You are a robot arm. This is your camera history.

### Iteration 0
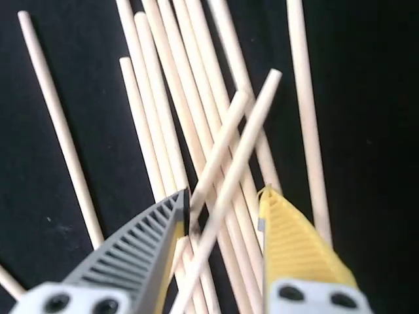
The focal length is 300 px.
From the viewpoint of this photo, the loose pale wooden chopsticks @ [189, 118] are 5 in away.
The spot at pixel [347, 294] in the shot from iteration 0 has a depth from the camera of 3 in.
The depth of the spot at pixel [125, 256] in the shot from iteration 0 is 4 in.

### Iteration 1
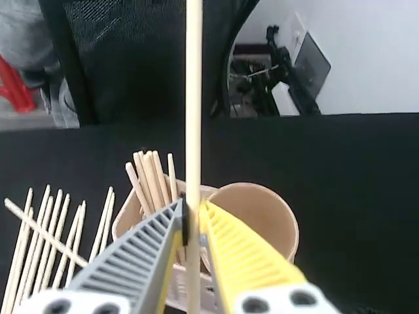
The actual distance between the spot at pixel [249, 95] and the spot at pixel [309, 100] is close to 13 in.
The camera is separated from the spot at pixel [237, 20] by 26 in.
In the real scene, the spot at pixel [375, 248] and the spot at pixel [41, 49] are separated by 29 in, point to point.

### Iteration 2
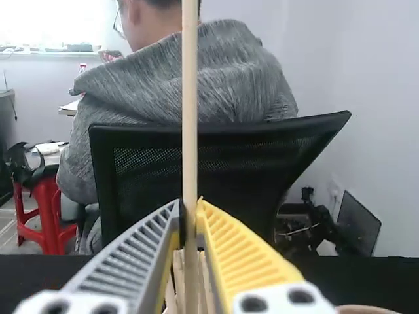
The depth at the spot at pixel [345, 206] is 50 in.
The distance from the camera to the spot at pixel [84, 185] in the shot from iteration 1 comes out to 18 in.
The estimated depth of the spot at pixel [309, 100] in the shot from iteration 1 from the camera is 51 in.

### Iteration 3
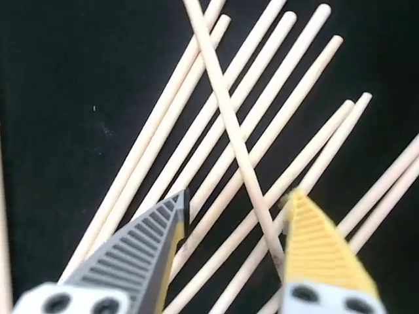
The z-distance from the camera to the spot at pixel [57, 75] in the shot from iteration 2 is 71 in.
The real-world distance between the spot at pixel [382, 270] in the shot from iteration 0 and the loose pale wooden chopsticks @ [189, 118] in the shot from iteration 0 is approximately 4 in.
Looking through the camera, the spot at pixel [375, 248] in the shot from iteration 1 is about 16 in away.
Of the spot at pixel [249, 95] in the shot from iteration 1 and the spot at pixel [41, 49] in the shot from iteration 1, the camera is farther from the spot at pixel [249, 95] in the shot from iteration 1.
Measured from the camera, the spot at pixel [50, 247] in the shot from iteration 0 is 6 in away.
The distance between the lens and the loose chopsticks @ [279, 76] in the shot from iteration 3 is 5 in.
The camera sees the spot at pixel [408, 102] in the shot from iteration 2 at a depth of 37 in.
